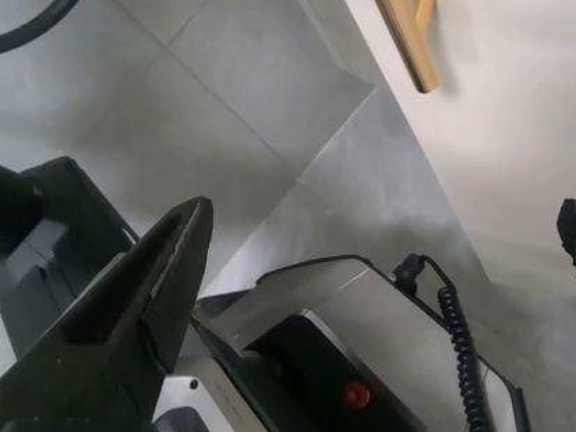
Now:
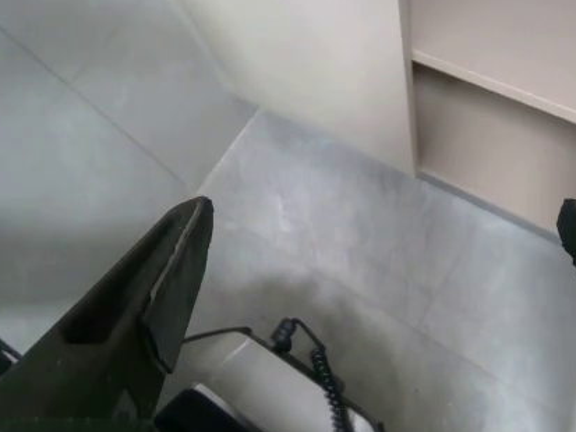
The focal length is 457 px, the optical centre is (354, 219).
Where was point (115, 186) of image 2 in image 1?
[252, 111]
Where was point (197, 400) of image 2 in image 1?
[304, 328]
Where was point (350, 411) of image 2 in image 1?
[482, 365]
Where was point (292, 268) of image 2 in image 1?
[425, 214]
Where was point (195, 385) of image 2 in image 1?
[305, 311]
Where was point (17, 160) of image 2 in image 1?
[162, 67]
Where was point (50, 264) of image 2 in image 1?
[187, 182]
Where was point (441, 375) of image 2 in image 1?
out of view
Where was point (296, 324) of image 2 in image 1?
[424, 260]
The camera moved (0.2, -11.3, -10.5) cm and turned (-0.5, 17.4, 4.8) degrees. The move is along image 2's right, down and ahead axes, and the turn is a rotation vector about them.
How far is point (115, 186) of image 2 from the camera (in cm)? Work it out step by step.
In image 1: (252, 111)
Lens distortion: small
With the camera's turn undone = (252, 111) rotated by (0.5, -17.4, -4.8) degrees = (79, 109)
Shift in y = 109 − 186 = -77 px
Pixels from centre = 109 − 219 = -110 px
Depth = (focal length × move down − pixels from centre × move ahead) / shift = (457 × (-11.3) − (-110) × (-10.5)) / (-77) = (-5164.1 − 1155) / (-77) = -6319.1 / (-77) = 82.1 cm
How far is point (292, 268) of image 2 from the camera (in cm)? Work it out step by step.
In image 1: (425, 214)
Lens distortion: small
With the camera's turn undone = (425, 214) rotated by (0.5, -17.4, -4.8) degrees = (284, 210)
Shift in y = 210 − 268 = -58 px
Pixels from centre = 210 − 219 = -9 px
Depth = (focal length × move down − pixels from centre × move ahead) / shift = (457 × (-11.3) − (-9) × (-10.5)) / (-58) = (-5164.1 − 94.5) / (-58) = -5258.6 / (-58) = 90.7 cm
